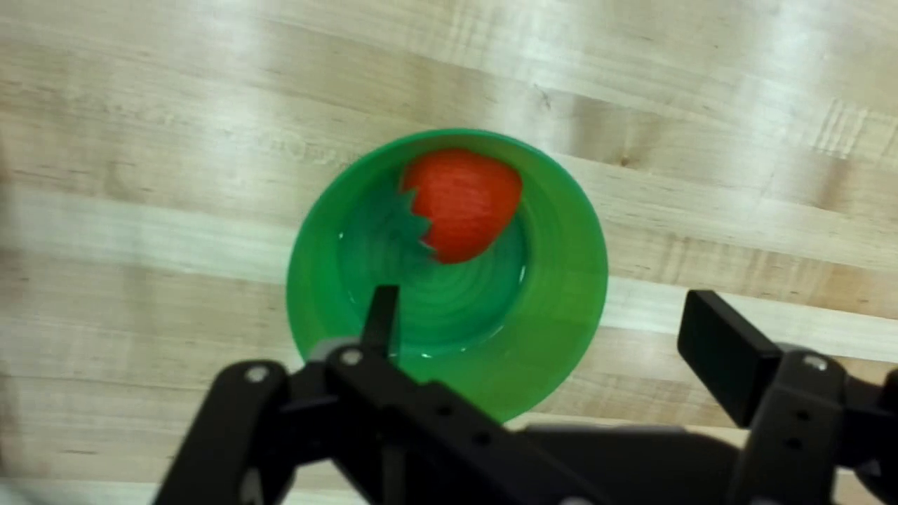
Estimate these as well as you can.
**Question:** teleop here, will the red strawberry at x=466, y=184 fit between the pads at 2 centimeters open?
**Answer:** nope

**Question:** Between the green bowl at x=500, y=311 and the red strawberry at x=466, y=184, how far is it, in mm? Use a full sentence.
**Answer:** Going straight from the red strawberry at x=466, y=184 to the green bowl at x=500, y=311 covers 69 millimeters.

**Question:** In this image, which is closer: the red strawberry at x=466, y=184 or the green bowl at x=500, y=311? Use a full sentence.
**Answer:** Of the red strawberry at x=466, y=184 and the green bowl at x=500, y=311, the shallower in depth is the red strawberry.

